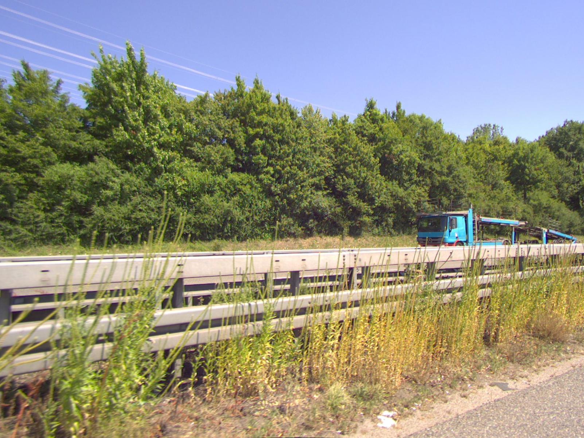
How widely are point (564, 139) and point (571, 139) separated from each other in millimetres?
1027

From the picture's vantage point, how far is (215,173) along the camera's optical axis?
2777 centimetres

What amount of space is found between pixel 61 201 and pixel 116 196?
3048mm

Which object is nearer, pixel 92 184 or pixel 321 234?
pixel 92 184

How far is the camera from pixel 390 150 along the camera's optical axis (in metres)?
36.4

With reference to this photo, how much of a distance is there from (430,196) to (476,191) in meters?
6.51

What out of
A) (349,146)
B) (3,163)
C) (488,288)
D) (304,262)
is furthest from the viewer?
(349,146)

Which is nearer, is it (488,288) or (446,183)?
(488,288)

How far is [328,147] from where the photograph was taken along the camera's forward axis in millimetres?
34111

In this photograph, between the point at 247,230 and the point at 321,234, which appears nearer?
the point at 247,230

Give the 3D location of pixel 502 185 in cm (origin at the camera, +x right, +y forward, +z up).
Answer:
(2957, 4980, 454)

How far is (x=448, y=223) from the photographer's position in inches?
960

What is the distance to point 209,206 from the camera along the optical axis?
2631 centimetres

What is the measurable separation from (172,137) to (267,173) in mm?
7492

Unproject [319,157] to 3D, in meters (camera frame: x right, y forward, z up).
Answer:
(2.63, 33.95, 5.59)

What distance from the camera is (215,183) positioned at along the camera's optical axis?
27.3 metres

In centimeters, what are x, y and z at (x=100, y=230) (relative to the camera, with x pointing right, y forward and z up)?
(-1229, 2343, -68)

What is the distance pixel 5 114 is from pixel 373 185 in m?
28.2

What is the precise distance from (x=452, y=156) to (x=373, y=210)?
1257 centimetres

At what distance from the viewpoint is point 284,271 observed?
156 inches

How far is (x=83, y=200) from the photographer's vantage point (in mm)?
22724

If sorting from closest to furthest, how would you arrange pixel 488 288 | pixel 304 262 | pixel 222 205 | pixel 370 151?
pixel 304 262 → pixel 488 288 → pixel 222 205 → pixel 370 151

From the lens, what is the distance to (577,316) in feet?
18.0
